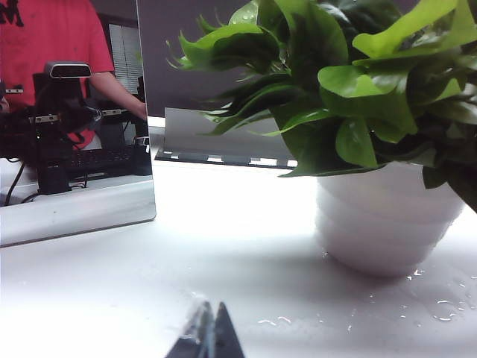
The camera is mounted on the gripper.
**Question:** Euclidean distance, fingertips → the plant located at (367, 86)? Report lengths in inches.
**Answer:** 5.8

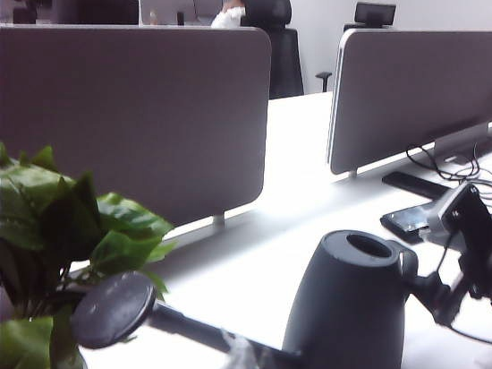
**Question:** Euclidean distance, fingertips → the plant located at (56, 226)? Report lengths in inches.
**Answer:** 10.8

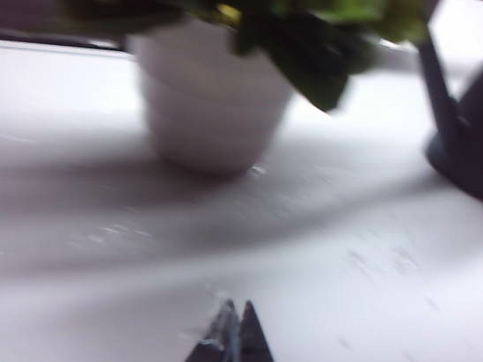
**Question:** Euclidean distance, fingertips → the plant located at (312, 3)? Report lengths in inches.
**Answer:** 4.8

